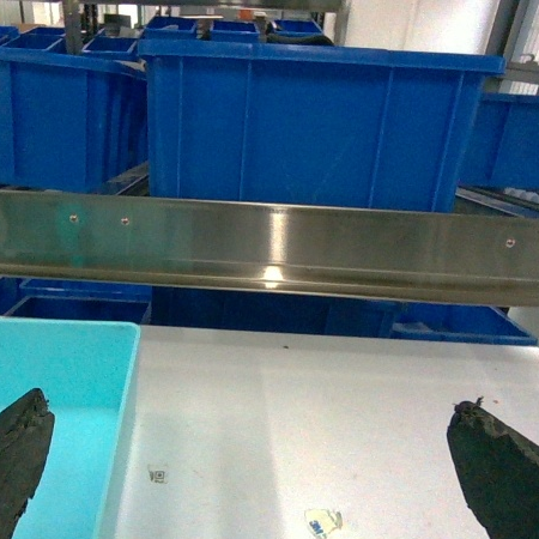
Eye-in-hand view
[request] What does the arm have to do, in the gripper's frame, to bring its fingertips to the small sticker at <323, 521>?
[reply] right: 7.9 centimeters, down: 26.8 centimeters and forward: 16.3 centimeters
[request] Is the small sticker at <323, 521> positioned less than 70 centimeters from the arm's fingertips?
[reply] yes
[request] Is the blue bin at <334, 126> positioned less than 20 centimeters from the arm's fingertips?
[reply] no
